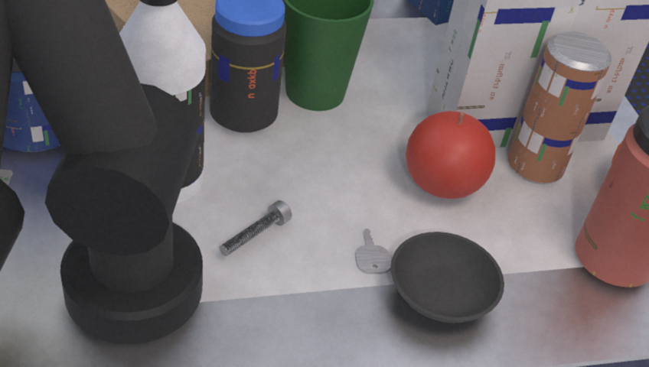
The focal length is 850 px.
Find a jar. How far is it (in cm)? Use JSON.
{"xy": [246, 63], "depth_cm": 71.2}
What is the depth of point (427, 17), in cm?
94.7
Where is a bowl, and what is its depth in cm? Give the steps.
Pixel: (447, 277)
Endpoints: (392, 277), (503, 277)
Apparent size = 503 - 392 = 111 px
True size ≈ 8.7 cm
Distance from the camera = focal length × true size / apparent size = 850 × 8.7 / 111 = 66.6 cm
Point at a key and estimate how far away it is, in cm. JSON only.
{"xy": [372, 257], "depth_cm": 67.7}
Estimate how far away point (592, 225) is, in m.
0.672
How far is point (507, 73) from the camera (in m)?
0.734
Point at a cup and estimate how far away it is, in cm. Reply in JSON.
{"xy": [322, 49], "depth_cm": 74.8}
